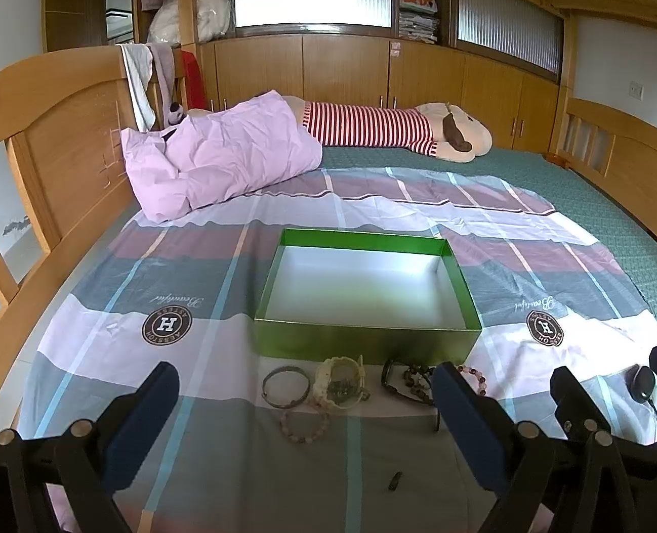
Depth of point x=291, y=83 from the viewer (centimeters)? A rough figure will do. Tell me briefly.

In this image, the depth of point x=291, y=83 is roughly 121 centimeters.

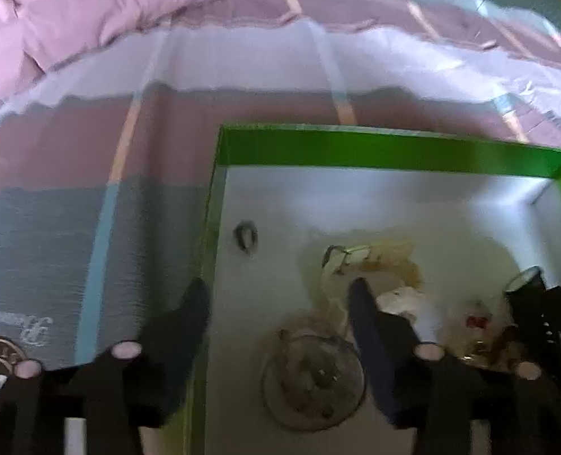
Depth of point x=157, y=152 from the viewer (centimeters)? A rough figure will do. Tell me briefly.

In this image, the depth of point x=157, y=152 is roughly 27 centimeters.

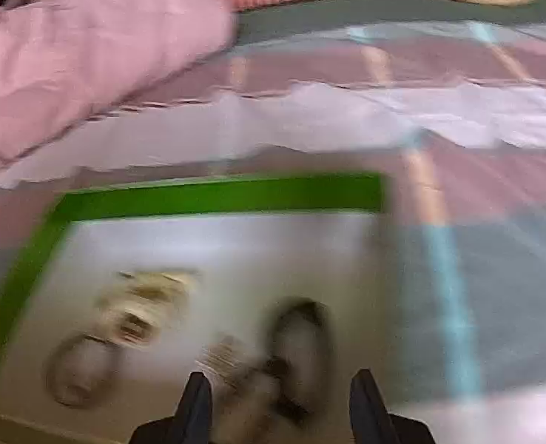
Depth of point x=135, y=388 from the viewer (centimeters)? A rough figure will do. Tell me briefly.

In this image, the depth of point x=135, y=388 is roughly 30 centimeters.

